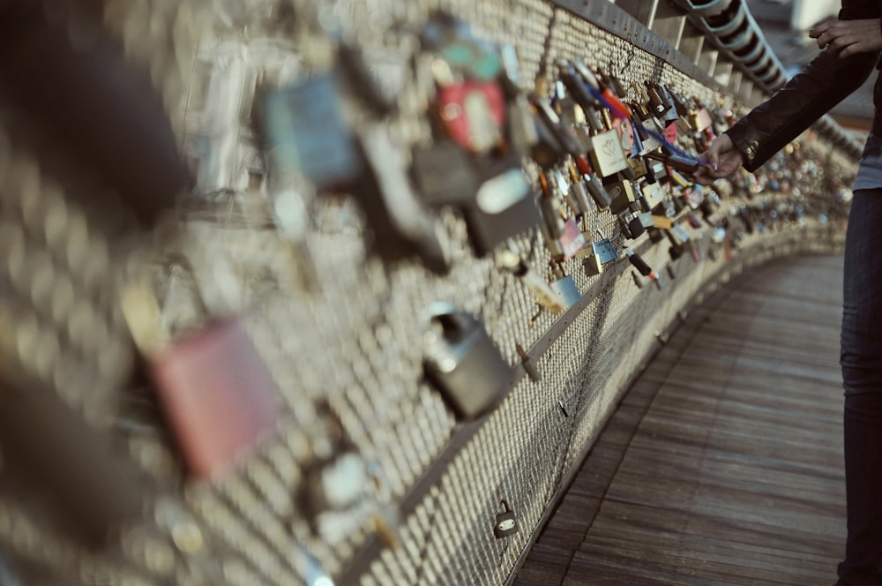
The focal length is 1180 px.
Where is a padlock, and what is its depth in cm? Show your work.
Location: (205, 383)
Opposite edges: (142, 282), (246, 452)
Size in pixels = √((246 - 142)² + (452 - 282)²) = 199 px
Physical size ≈ 7.6 cm
Depth = focal length · physical size / size in pixels = 1180 · 7.6 / 199 = 45.1 cm
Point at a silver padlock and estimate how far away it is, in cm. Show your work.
Location: (464, 363)
Opposite edges: (439, 303), (484, 413)
Size in pixels = √((484 - 439)² + (413 - 303)²) = 119 px
Physical size ≈ 6.2 cm
Depth = focal length · physical size / size in pixels = 1180 · 6.2 / 119 = 61.5 cm
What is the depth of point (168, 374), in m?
0.435
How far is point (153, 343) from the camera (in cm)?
43.9
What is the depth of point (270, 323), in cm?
50.0
